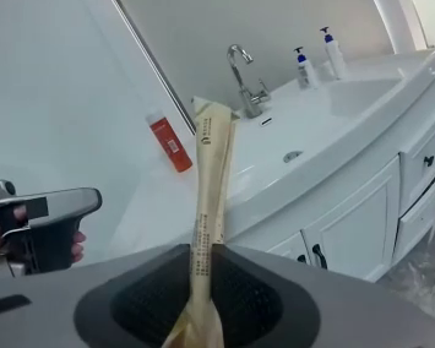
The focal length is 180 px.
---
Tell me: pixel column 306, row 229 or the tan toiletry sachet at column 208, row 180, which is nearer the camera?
The tan toiletry sachet at column 208, row 180
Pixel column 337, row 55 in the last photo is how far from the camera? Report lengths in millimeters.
568 mm
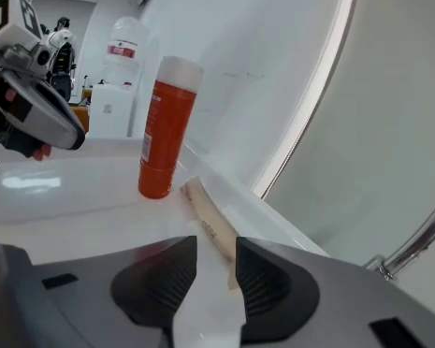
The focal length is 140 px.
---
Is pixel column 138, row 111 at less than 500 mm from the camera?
No
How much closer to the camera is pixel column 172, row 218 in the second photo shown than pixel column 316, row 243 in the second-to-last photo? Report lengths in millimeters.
170 mm
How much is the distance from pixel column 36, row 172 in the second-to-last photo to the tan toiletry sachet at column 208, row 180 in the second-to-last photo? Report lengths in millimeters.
987 mm
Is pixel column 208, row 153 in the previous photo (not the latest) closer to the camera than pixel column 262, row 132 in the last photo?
Yes
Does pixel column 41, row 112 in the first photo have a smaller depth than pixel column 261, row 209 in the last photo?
No
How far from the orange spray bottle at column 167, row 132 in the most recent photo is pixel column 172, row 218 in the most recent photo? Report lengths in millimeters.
134 mm
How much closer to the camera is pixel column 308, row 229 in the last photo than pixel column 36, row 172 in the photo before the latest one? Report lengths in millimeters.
330 mm
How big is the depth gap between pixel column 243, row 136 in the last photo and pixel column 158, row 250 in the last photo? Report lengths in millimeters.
205 mm
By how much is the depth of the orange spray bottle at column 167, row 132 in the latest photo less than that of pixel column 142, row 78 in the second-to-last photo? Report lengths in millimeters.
429 mm
